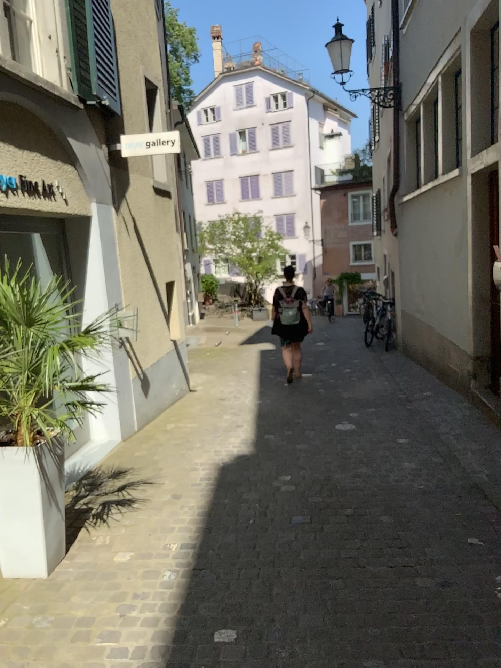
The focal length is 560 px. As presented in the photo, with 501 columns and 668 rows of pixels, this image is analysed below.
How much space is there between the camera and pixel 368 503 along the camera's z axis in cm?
353

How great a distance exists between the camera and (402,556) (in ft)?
9.43

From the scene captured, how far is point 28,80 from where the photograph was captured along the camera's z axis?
3795 millimetres

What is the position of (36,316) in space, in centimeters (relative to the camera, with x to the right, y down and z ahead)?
(-108, -8, 283)

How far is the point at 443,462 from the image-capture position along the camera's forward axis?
13.7 feet

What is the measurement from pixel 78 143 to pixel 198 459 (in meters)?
2.78

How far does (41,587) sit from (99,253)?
293 cm

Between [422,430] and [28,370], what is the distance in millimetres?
3387

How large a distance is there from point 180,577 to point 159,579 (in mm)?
102

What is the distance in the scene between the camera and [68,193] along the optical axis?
174 inches

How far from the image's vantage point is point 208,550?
303 cm

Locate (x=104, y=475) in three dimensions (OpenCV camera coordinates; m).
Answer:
(-1.13, 1.09, 4.29)

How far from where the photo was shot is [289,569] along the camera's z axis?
2.81 metres

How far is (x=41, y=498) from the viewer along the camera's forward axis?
281 centimetres

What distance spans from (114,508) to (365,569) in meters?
1.70

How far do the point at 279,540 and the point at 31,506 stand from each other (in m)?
1.32

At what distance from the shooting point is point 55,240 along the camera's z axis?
478 cm

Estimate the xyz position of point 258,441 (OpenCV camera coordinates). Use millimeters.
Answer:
(61, 970, 4988)

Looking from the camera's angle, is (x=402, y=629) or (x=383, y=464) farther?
(x=383, y=464)
